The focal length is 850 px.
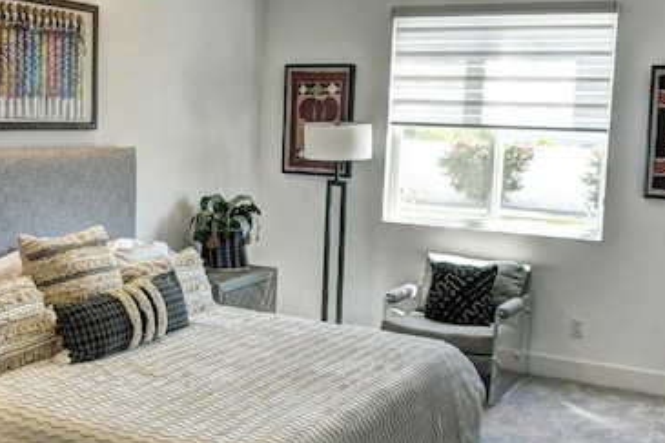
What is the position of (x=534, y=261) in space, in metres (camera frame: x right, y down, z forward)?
(1.24, 0.25, 5.34)

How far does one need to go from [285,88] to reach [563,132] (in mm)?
1938

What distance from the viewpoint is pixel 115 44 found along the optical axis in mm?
4673

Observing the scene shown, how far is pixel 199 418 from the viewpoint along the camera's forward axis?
9.21 ft

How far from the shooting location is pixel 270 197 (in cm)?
611

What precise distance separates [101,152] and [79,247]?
34.6 inches

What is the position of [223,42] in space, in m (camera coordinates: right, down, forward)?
(-0.73, -1.19, 5.63)

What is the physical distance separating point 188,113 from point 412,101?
147 cm

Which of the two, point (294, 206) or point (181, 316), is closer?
point (181, 316)

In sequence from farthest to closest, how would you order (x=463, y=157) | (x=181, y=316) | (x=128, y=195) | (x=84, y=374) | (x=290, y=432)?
(x=463, y=157), (x=128, y=195), (x=181, y=316), (x=84, y=374), (x=290, y=432)

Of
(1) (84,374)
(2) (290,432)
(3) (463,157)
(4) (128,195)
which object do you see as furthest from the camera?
(3) (463,157)

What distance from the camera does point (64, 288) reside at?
11.7 ft

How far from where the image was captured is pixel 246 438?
264 cm

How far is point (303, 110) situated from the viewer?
595 cm

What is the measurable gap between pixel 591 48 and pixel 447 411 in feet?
8.39

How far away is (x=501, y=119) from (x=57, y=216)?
109 inches

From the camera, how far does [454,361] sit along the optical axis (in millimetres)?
3861

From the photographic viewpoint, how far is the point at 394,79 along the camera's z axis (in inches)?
223

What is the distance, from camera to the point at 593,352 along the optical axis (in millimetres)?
5256

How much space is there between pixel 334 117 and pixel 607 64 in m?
1.78

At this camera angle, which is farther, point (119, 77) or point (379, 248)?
point (379, 248)

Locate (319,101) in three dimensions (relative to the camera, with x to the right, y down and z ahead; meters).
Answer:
(-0.09, -0.83, 5.88)

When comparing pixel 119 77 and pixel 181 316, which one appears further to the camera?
pixel 119 77
